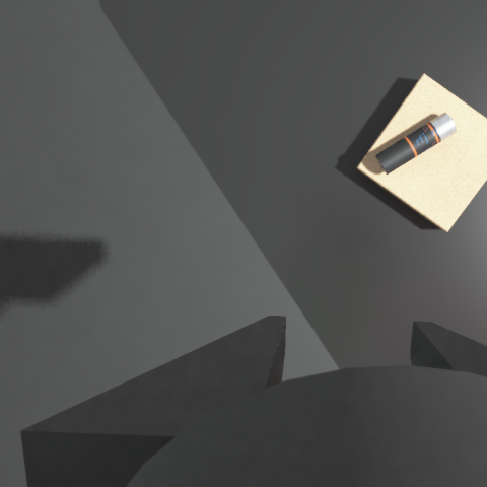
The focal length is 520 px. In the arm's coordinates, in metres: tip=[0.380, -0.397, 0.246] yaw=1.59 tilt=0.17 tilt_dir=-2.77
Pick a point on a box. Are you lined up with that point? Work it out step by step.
Box: at (445, 162)
Going straight down, the gripper lands at: (348, 249)
Offset right in the picture ≈ 0.059 m
Offset up in the picture ≈ 0.061 m
Picture right, in the arm's axes = (cos(yaw), sin(yaw)) = (cos(1.59), sin(1.59)) = (-0.019, 1.000)
Picture up, in the arm's axes = (-sin(yaw), cos(yaw)) = (-1.000, -0.019)
Move = offset right × picture right + offset up × picture up = 0.059 × (-0.019, 1.000) + 0.061 × (-1.000, -0.019) = (-0.062, 0.058) m
Goal = tip + move = (0.380, -0.397) + (-0.062, 0.058) = (0.318, -0.339) m
Length of the move = √((-0.062)² + 0.058²) = 0.085 m
Lined up (within 0.02 m)? 0.085 ≥ 0.02, so no
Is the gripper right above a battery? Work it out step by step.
Battery: at (416, 143)
Going straight down, the gripper lands at: (348, 249)
Offset right in the picture ≈ 0.038 m
Offset up in the picture ≈ 0.070 m
Picture right, in the arm's axes = (cos(yaw), sin(yaw)) = (cos(1.59), sin(1.59)) = (-0.019, 1.000)
Picture up, in the arm's axes = (-sin(yaw), cos(yaw)) = (-1.000, -0.019)
Move = offset right × picture right + offset up × picture up = 0.038 × (-0.019, 1.000) + 0.070 × (-1.000, -0.019) = (-0.071, 0.037) m
Goal = tip + move = (0.380, -0.397) + (-0.071, 0.037) = (0.309, -0.360) m
Length of the move = √((-0.071)² + 0.037²) = 0.080 m
Lined up (within 0.02 m)? 0.080 ≥ 0.02, so no
